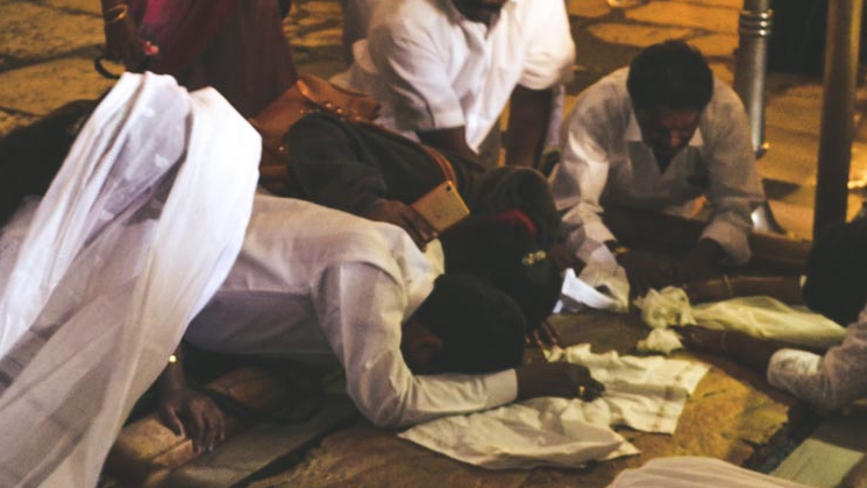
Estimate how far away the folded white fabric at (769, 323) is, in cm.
400.4
